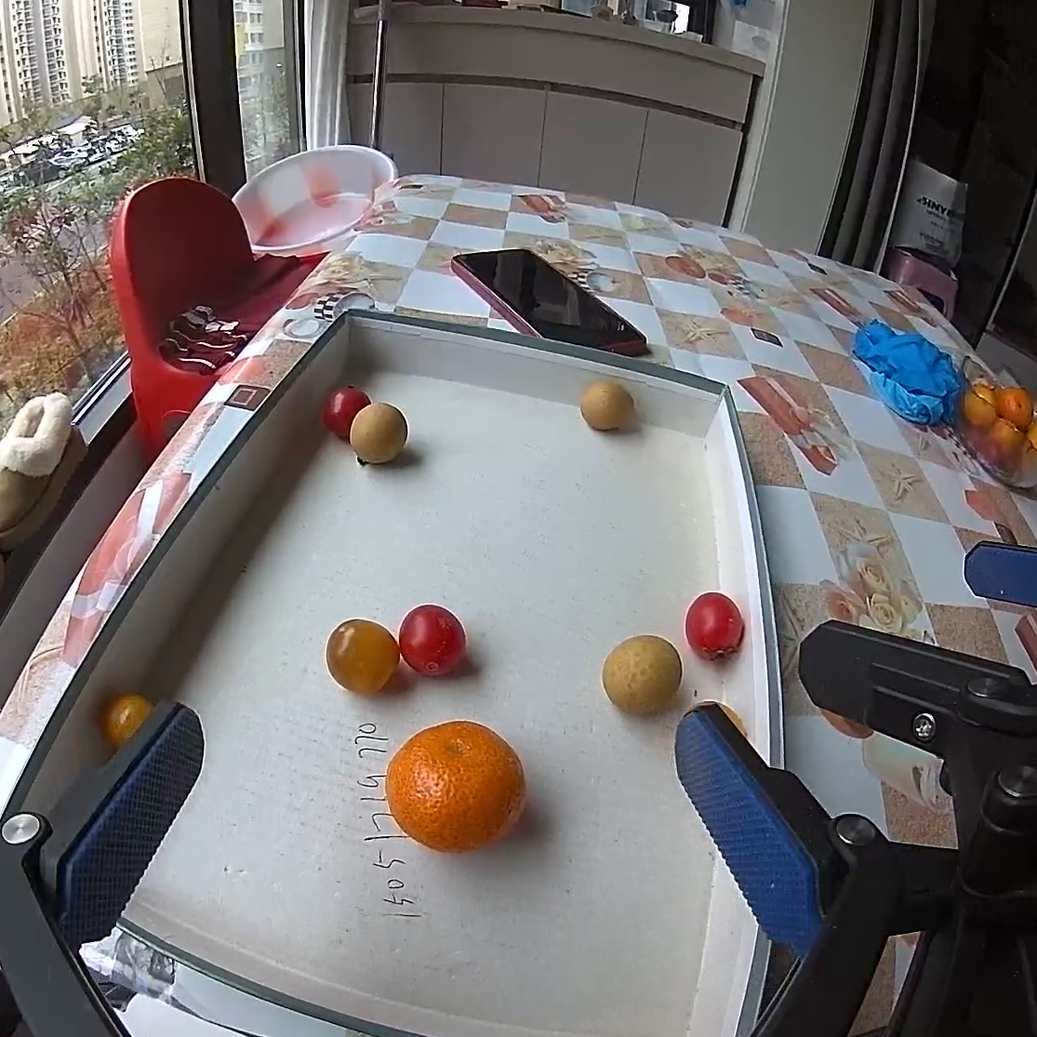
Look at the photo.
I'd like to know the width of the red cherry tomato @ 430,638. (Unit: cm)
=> 2.1 cm
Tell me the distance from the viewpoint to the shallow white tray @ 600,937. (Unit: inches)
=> 5.3 in
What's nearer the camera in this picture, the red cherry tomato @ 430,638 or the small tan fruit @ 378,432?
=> the red cherry tomato
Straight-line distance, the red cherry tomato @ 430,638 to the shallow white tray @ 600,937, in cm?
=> 10.8 cm
